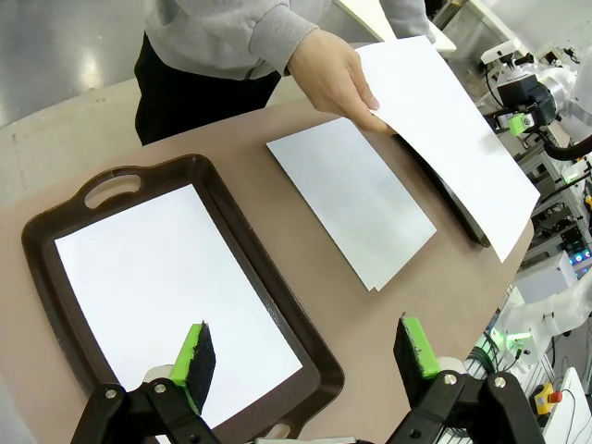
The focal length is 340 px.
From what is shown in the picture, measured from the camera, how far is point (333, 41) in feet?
1.08

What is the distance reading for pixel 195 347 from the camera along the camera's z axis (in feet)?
0.38

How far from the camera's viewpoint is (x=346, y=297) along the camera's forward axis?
1.604 ft

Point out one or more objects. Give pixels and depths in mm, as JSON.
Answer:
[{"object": "white sheet", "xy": [156, 286], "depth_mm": 386}]

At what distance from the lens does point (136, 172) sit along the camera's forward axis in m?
0.41

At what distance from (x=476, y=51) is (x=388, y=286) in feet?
13.88

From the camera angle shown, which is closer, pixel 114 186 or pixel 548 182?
pixel 114 186

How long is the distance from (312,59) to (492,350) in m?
0.85

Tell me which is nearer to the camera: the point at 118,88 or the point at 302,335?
the point at 302,335

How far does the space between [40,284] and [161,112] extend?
48.9cm

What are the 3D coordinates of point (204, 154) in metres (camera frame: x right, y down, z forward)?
(-0.138, -0.108, 0.498)

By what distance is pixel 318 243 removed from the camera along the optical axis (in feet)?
1.67

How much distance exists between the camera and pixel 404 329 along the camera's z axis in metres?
0.12

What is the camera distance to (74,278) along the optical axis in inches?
13.52

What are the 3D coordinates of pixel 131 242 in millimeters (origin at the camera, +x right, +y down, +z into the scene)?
(-208, 24, 394)

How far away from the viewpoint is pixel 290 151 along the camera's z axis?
564 mm

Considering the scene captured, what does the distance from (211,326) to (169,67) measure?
487 millimetres
